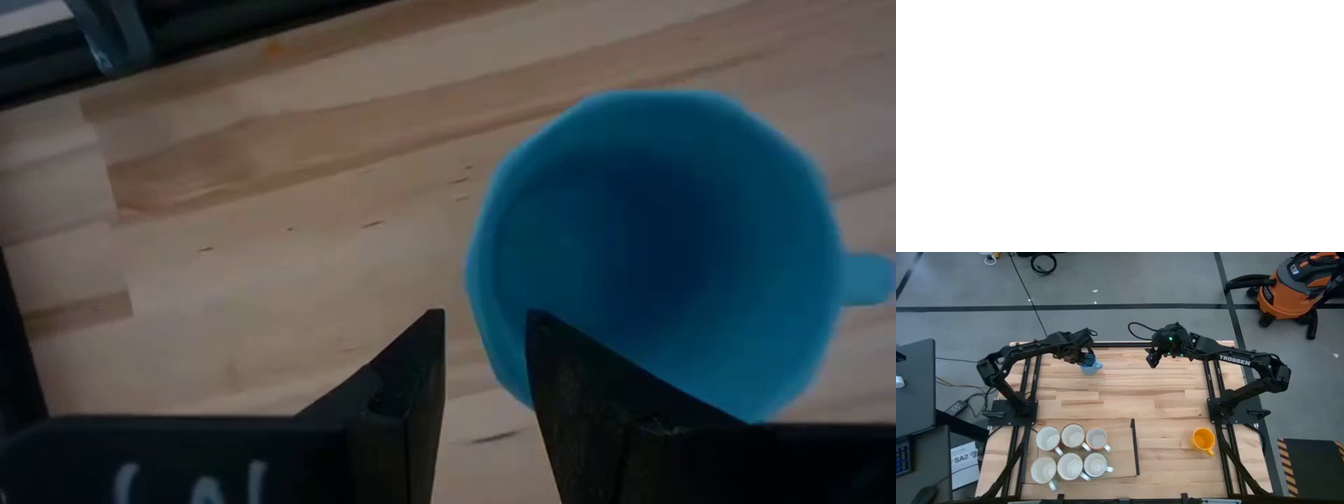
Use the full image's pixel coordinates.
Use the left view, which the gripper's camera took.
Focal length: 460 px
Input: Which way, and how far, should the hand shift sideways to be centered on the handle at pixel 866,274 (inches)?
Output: Right by 4.1 inches
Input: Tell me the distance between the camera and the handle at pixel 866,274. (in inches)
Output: ~4.8 inches
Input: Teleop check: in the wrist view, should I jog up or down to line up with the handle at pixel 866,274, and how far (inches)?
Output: Up by 0.4 inches
